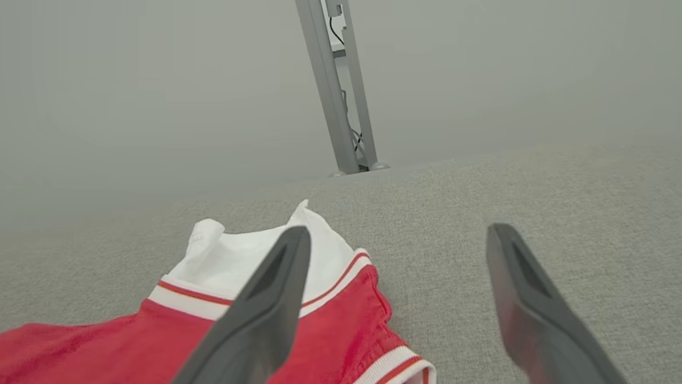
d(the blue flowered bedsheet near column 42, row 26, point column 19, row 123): not in frame
can see the tape: no
lens-to-point column 206, row 292 distance: 274 mm
the grey post near column 312, row 13 distance from viewpoint: 662 mm
